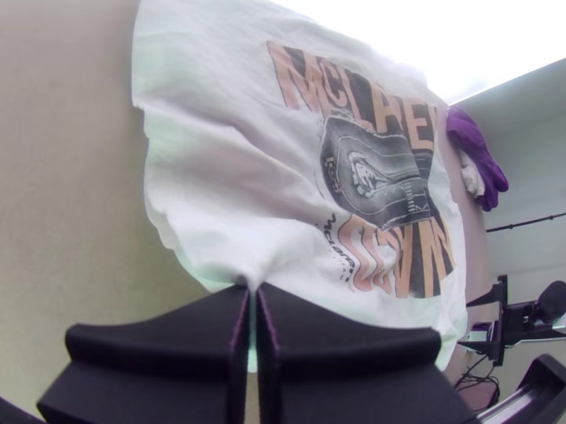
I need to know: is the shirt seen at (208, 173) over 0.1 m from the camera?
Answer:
Yes
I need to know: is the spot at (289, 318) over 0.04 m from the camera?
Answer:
Yes
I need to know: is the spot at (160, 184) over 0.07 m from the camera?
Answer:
Yes
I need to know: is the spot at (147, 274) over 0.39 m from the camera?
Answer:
No
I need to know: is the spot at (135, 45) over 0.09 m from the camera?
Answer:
Yes
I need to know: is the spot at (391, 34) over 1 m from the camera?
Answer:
No
